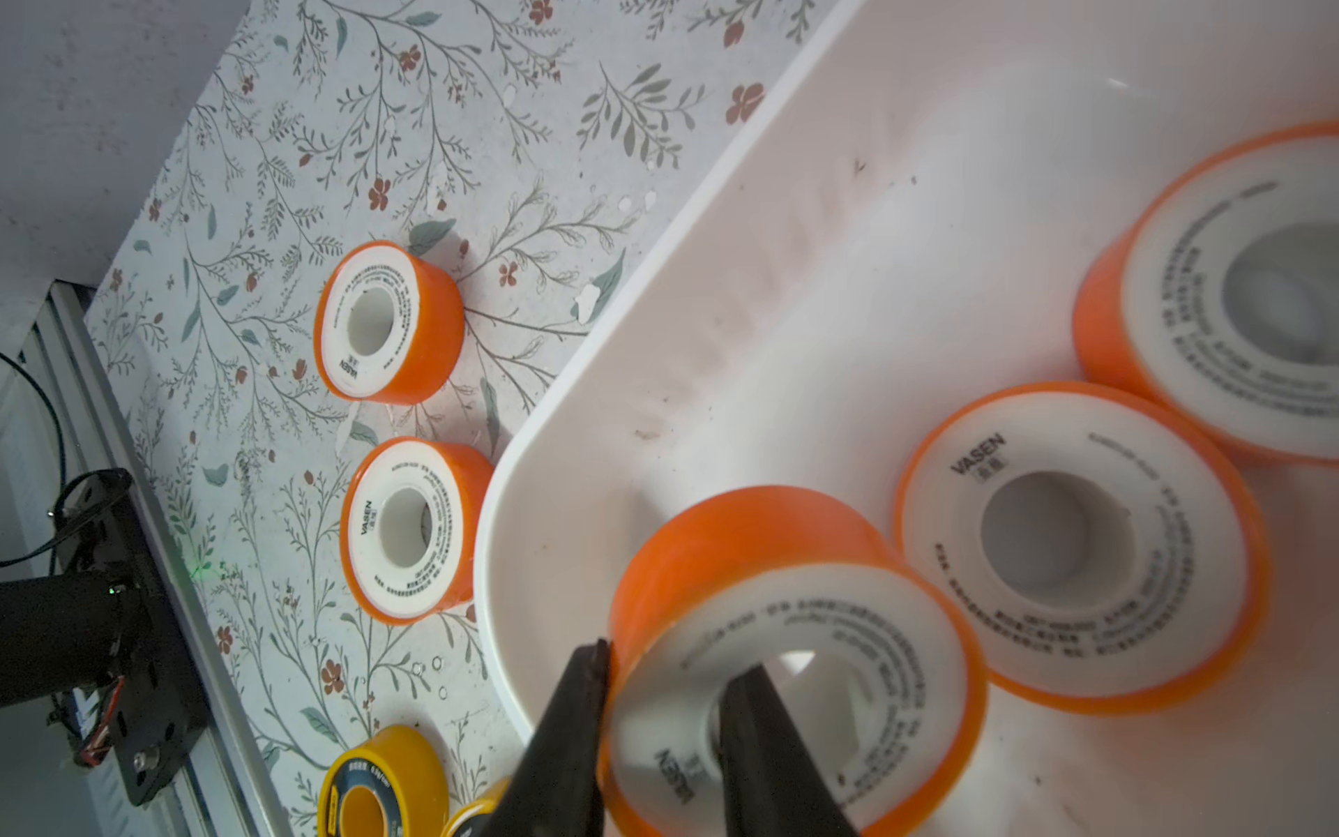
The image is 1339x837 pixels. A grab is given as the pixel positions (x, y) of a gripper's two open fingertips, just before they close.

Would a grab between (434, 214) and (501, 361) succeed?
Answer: No

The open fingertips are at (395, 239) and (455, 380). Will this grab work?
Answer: Yes

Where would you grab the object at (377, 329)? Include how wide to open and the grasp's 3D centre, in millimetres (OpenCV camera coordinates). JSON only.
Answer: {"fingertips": [[373, 423], [425, 240]], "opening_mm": 90, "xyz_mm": [-133, -37, 236]}

